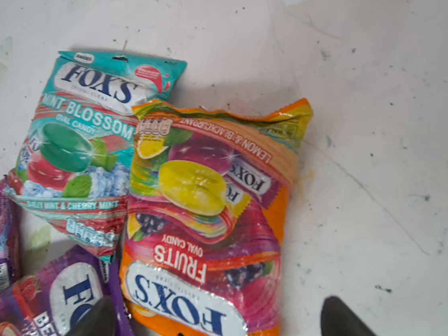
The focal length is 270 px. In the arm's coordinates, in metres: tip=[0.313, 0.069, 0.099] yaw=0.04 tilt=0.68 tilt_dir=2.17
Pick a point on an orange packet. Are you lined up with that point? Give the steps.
Orange packet: pixel (207, 237)
Where the gripper would land if lowered straight down: (257, 265)
Offset right in the image ≈ -0.033 m
Offset up in the image ≈ 0.011 m
Image right, in the arm's axes = (cos(yaw), sin(yaw)) = (cos(0.04), sin(0.04)) = (0.999, 0.040)
Image up, in the arm's axes = (-sin(yaw), cos(yaw)) = (-0.040, 0.999)
Move = offset right · image right + offset up · image up = -0.033 · (0.999, 0.040) + 0.011 · (-0.040, 0.999) = (-0.033, 0.010) m
Goal = tip + move = (0.313, 0.069) + (-0.033, 0.010) = (0.280, 0.079) m
Distance to move = √((-0.033)² + 0.010²) = 0.034 m
Lined up (within 0.02 m)? 0.034 ≥ 0.02, so no
